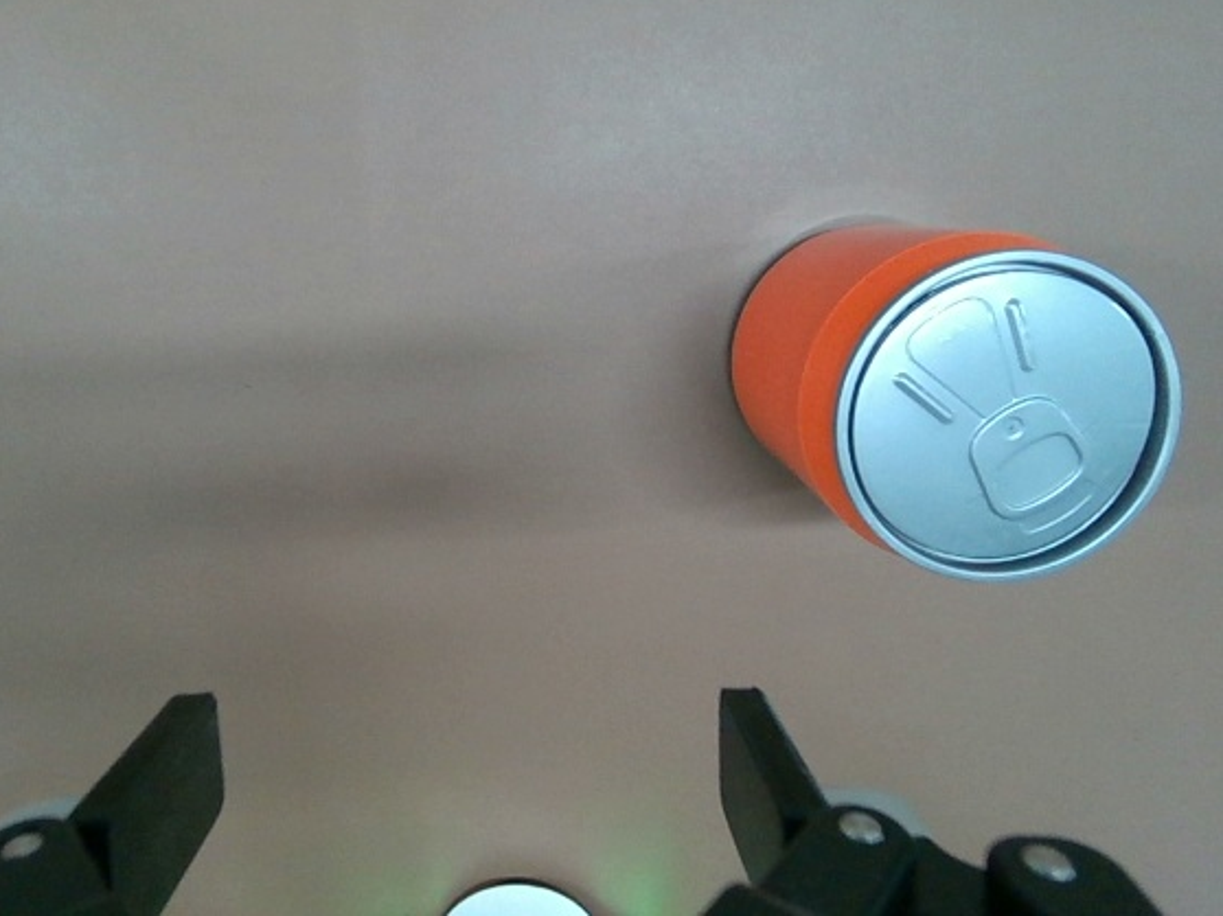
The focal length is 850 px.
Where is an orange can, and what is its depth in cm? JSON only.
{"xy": [967, 391], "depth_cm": 40.6}
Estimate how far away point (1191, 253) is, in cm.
58.3
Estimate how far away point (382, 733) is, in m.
0.682
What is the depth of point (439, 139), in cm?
58.2
